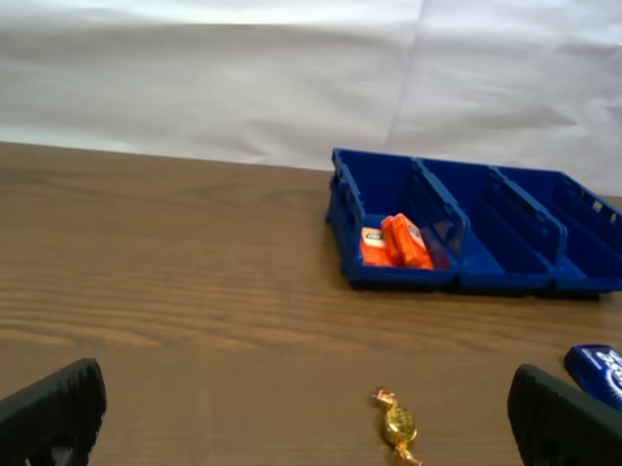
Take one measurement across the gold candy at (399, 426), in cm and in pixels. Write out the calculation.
Real span ≈ 2.2 cm
Edge pixels: (382, 432), (413, 423)
Apparent span = √((413 − 382)² + (432 − 423)²) = 32 px
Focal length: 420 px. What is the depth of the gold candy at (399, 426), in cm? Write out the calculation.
Distance from the camera = focal length × real span ÷ apparent span = 420 × 2.2 ÷ 32 = 28.9 cm
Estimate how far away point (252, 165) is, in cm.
60.9
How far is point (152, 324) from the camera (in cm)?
32.7
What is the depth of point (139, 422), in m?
0.258
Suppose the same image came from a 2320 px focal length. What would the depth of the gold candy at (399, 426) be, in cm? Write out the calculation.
Distance from the camera = focal length × real span ÷ apparent span = 2320 × 2.2 ÷ 32 = 159.5 cm
